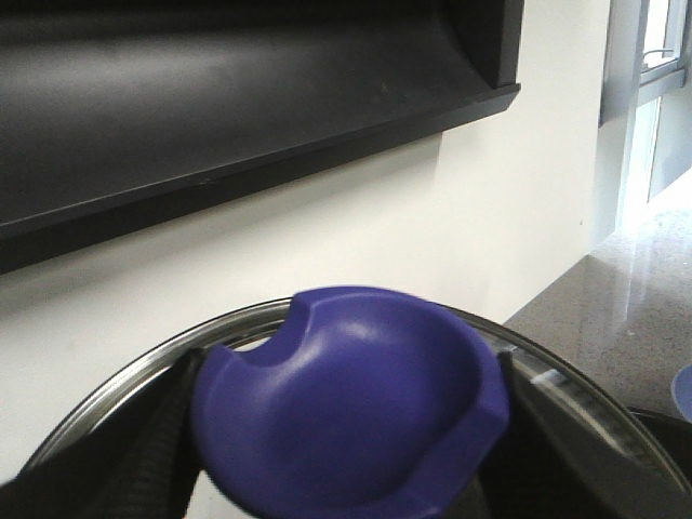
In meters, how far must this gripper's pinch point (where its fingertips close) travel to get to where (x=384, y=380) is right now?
0.01

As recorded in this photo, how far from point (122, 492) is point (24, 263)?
18.8 centimetres

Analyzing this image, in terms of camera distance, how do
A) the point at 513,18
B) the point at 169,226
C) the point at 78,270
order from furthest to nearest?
the point at 513,18
the point at 169,226
the point at 78,270

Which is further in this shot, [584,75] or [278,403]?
[584,75]

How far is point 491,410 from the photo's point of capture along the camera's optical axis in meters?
0.09

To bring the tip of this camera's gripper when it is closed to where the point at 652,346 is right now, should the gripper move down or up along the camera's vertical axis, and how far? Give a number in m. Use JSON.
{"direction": "down", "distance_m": 0.095}

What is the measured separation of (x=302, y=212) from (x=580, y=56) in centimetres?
49.2

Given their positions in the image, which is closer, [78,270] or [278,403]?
[278,403]

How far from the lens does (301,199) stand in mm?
408

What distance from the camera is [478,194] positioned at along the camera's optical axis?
590mm

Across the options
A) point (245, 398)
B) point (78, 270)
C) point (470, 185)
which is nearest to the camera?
point (245, 398)

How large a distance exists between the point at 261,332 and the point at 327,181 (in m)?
0.26

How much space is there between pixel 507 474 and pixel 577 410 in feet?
0.25

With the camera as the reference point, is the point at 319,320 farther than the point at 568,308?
No

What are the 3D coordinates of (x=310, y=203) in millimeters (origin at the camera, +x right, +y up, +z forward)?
(-28, 27, 415)

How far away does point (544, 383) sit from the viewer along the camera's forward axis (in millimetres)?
165

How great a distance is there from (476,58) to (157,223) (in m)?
0.30

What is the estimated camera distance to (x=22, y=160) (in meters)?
0.22

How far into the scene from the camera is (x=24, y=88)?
23.3cm

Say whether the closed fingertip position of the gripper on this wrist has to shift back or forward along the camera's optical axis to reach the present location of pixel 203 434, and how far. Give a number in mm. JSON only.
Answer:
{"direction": "back", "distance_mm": 24}

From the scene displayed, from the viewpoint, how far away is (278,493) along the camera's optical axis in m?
0.09

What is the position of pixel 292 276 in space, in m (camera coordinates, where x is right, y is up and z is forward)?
(-0.042, -0.030, 0.416)

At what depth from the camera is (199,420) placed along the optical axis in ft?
0.31

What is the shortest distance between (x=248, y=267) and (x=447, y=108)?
0.19 meters

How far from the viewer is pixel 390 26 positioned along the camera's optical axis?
1.316 ft

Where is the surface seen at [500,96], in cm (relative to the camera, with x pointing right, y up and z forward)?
(12.8, 11.8, 44.5)

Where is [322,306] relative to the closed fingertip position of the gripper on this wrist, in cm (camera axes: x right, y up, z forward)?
(-0.5, 1.8, 0.3)
